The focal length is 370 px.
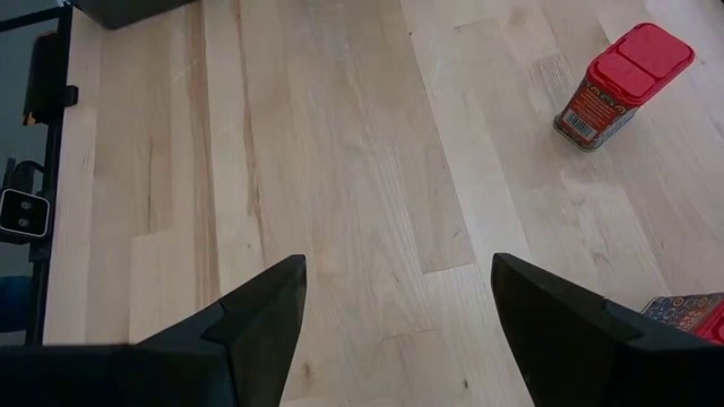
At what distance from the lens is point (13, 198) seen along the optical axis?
13.88 inches

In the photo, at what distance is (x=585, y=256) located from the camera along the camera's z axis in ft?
1.000

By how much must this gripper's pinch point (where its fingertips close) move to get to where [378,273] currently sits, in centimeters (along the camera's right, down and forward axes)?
(0.4, 4.3, 21.6)

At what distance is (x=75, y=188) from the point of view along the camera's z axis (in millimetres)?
400

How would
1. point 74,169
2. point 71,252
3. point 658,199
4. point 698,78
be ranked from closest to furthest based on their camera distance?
1. point 658,199
2. point 698,78
3. point 71,252
4. point 74,169

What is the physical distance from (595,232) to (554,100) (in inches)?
5.21

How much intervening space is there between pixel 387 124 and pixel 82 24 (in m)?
0.439

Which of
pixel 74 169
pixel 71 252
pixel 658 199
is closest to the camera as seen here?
pixel 658 199

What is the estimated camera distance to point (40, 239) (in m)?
0.372

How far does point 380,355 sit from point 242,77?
329 millimetres

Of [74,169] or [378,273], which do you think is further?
[74,169]

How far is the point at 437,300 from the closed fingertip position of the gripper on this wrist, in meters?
0.218

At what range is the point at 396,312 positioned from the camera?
12.31 inches

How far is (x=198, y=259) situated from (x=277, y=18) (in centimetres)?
29.1

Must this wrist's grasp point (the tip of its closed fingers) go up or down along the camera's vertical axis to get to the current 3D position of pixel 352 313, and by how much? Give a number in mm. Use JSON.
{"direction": "down", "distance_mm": 77}

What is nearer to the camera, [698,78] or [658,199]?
[658,199]

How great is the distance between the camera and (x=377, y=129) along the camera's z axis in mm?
368

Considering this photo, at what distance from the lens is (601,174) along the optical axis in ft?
1.060

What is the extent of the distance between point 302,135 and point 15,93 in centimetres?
192.4

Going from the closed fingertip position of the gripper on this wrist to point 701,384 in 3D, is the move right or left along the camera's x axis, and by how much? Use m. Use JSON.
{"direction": "right", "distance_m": 0.033}

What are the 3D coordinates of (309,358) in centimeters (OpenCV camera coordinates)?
(-4.5, 13.3, 31.1)

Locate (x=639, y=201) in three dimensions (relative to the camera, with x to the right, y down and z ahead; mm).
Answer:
(240, -2, 311)

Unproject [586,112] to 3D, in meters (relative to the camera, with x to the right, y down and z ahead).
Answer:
(0.184, -0.075, 0.297)

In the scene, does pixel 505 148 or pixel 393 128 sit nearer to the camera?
pixel 505 148

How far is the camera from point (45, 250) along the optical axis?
14.88 inches

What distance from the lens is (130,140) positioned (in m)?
0.409

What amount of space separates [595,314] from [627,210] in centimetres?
30.6
